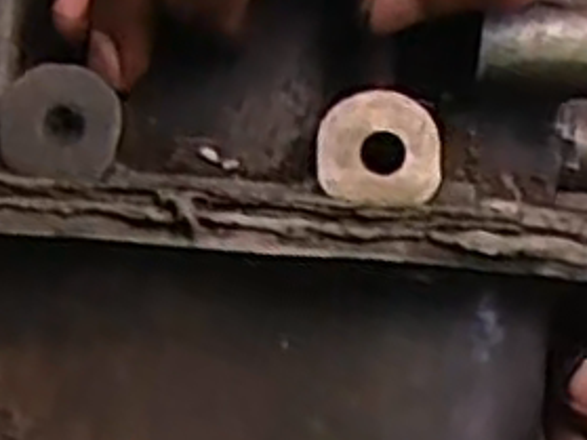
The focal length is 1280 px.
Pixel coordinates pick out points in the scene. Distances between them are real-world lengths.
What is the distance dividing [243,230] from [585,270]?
6.5cm

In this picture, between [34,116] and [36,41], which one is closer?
[34,116]

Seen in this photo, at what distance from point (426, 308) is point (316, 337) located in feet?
0.077

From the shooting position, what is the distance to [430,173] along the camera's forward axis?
0.243 meters

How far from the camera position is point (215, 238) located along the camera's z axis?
0.777ft

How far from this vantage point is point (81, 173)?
0.787ft

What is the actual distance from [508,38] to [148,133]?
73mm

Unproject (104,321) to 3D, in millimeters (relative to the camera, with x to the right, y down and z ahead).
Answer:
(-38, 20, 258)

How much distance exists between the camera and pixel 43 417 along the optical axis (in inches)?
10.09

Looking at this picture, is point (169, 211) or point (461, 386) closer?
point (169, 211)

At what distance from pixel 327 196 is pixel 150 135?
1.59 inches

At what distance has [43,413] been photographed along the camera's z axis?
0.256 m

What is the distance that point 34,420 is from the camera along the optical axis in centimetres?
25.6

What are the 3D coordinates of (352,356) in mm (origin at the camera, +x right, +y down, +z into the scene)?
(12, 28, 260)

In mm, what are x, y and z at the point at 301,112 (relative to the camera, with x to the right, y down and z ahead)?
(2, -22, 265)

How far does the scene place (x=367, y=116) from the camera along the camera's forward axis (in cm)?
24.5

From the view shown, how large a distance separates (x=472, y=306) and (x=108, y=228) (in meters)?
0.079

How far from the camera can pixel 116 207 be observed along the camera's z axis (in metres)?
0.237

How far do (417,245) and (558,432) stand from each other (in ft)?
0.288

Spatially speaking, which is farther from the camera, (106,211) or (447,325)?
(447,325)

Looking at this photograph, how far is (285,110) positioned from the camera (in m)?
0.264
